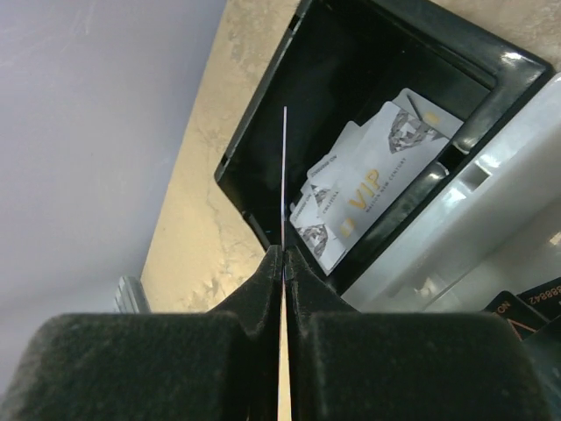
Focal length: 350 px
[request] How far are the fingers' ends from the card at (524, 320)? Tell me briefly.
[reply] approx 108 mm
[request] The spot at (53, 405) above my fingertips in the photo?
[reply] no
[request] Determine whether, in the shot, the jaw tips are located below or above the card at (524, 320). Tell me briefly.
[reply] In the shot, the jaw tips are above the card at (524, 320).
